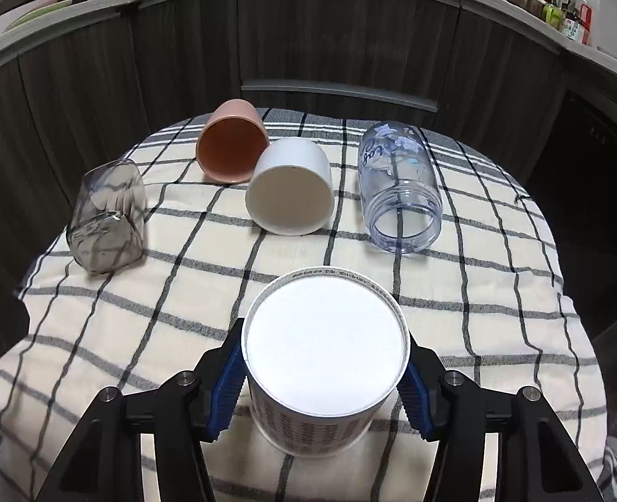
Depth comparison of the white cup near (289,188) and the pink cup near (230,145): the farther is the pink cup.
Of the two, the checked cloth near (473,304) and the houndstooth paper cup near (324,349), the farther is the checked cloth.
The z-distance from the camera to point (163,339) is 16.5 cm.
